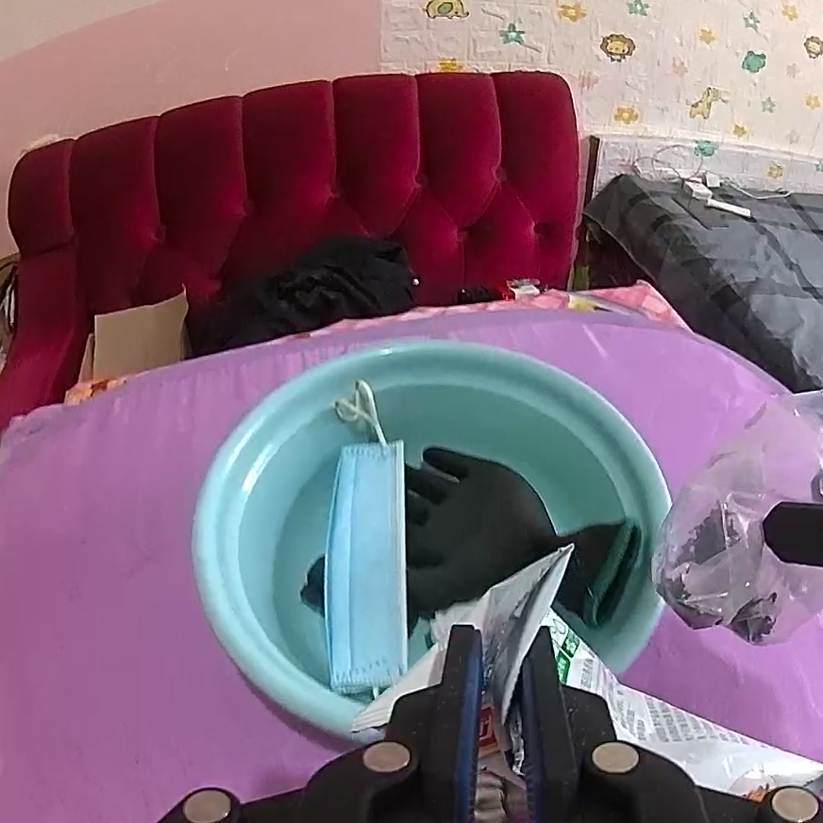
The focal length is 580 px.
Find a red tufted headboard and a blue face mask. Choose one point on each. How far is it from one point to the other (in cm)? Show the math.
Red tufted headboard: at (459, 168), depth ≈ 107.2 cm
Blue face mask: at (364, 619), depth ≈ 32.5 cm
Difference across the image ≈ 75.2 cm
Depth difference = 107.2 − 32.5 = 74.7 cm
Distance = √(difference across the image² + depth difference²) = √(75.2² + 74.7²) = 106.0 cm
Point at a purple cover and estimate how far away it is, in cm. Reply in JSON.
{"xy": [81, 692], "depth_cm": 30.4}
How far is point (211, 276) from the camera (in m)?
1.013
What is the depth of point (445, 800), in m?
0.068
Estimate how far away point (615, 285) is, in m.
1.456
